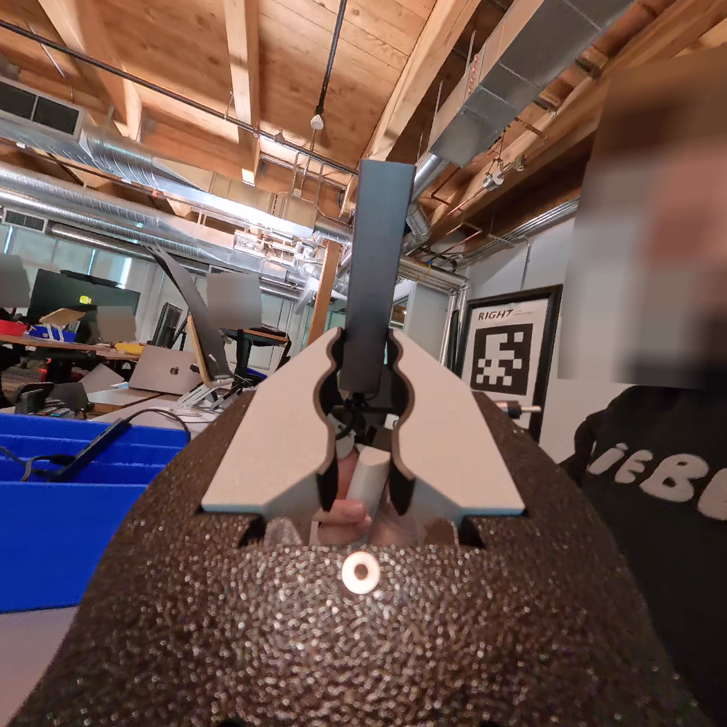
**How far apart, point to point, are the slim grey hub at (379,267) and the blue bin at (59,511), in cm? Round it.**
30 cm.

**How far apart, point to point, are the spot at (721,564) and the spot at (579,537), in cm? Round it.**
29 cm.

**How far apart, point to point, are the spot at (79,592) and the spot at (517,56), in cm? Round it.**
230 cm.

